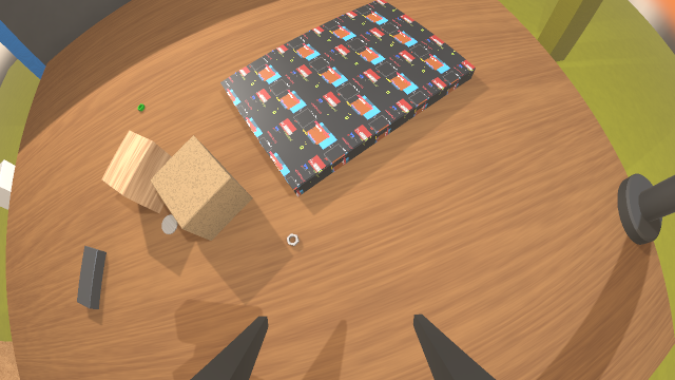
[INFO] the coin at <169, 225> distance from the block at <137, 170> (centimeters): 7.0
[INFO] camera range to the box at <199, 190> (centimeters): 22.0
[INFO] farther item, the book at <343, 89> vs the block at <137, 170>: book
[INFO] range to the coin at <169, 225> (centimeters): 26.8
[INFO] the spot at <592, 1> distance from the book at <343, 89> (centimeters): 166.0
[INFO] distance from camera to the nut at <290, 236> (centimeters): 25.4
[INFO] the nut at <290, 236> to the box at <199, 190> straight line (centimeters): 8.9
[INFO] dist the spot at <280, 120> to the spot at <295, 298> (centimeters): 16.8
